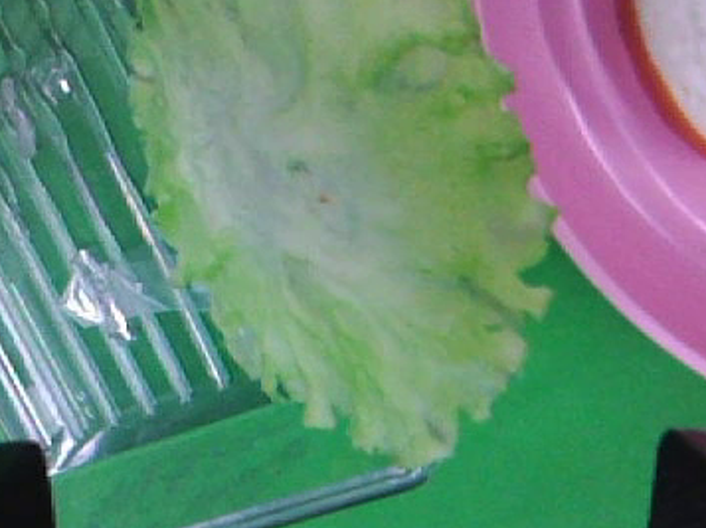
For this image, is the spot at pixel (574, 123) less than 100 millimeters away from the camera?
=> no
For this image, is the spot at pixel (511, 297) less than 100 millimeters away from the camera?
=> no
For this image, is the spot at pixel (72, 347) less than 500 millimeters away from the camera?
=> yes
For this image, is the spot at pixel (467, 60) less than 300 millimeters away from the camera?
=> yes
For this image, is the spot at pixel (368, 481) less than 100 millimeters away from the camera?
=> no
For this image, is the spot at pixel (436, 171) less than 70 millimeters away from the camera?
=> no
